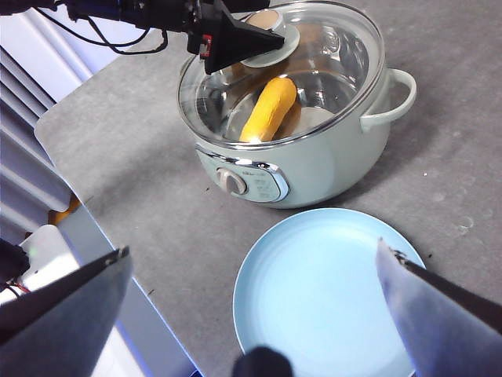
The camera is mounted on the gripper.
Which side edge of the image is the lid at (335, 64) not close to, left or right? left
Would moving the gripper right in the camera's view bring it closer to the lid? yes
